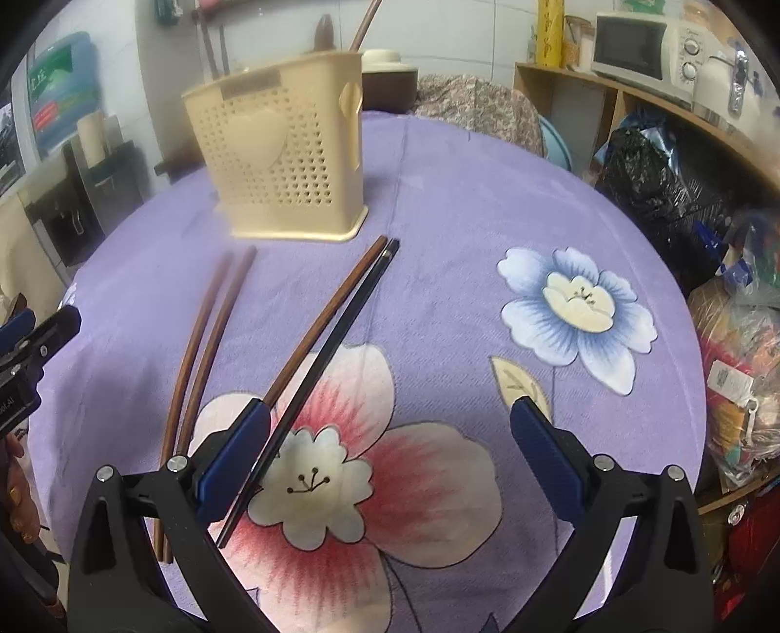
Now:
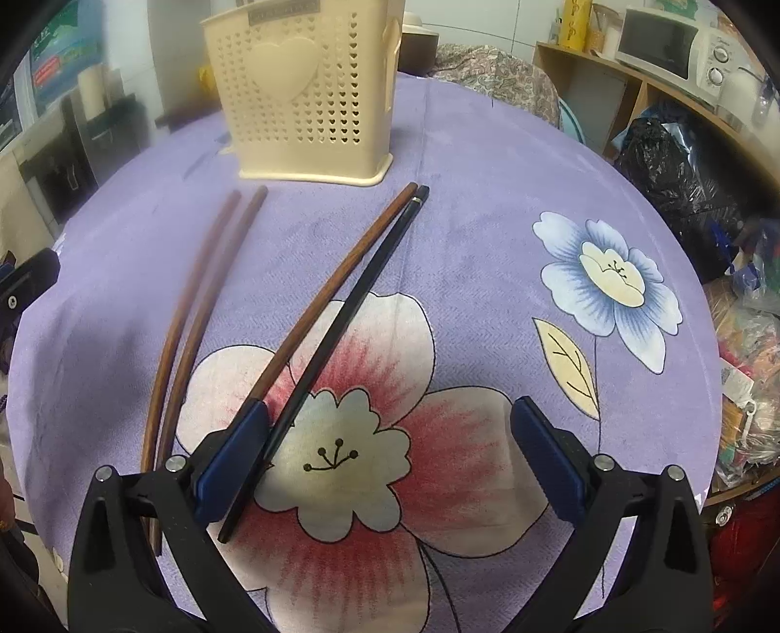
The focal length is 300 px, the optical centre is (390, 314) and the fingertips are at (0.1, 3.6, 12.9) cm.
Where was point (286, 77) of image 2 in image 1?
[261, 147]
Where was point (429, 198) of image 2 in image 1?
[400, 248]
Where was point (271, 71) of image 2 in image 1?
[247, 142]
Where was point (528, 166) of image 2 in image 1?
[498, 201]
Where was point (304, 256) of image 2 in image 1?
[287, 314]
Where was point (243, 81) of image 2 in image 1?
[225, 151]
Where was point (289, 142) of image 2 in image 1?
[271, 205]
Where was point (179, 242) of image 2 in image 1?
[181, 299]
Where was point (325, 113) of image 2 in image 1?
[299, 178]
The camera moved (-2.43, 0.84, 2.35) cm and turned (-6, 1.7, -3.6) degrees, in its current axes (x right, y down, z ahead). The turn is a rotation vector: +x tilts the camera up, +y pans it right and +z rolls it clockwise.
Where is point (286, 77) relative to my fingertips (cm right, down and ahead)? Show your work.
Same point in image 1: (261, 147)
Lens distortion: too large to triangulate
Depth: about 14.3 cm
Right of the camera: about -6.9 cm
Down from the camera: about -15.8 cm
Offset = (right, down, depth) - fingertips = (-6.9, -15.8, 14.3) - (0.1, 3.6, 12.9) = (-7.0, -19.4, 1.4) cm
Is that point where the fingertips would close? no
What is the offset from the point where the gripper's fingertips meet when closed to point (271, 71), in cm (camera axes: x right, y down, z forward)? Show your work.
Same point in image 1: (247, 142)
Lens distortion: too large to triangulate
Depth: about 13.9 cm
Right of the camera: about -7.9 cm
Down from the camera: about -16.3 cm
Offset = (right, down, depth) - fingertips = (-7.9, -16.3, 13.9) - (0.1, 3.6, 12.9) = (-8.0, -19.9, 1.0) cm
Is that point where the fingertips would close? no
